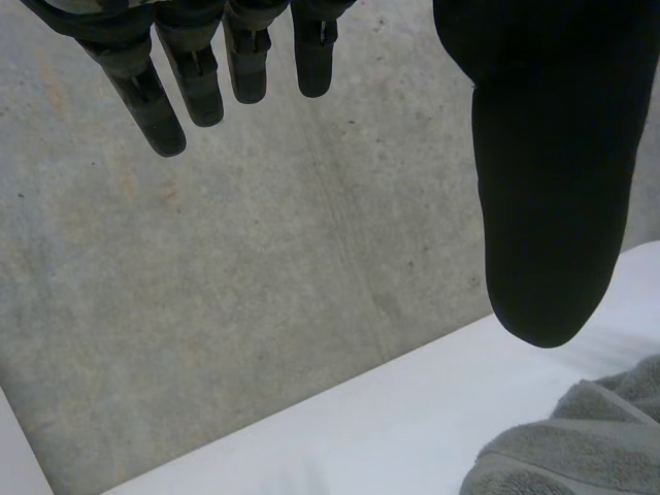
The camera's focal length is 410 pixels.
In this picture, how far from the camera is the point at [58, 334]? 612 mm
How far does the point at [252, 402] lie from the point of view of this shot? 688 mm
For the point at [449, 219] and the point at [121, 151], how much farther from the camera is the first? 141 mm
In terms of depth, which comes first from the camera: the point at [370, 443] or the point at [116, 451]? the point at [370, 443]
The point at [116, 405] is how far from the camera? 637 mm
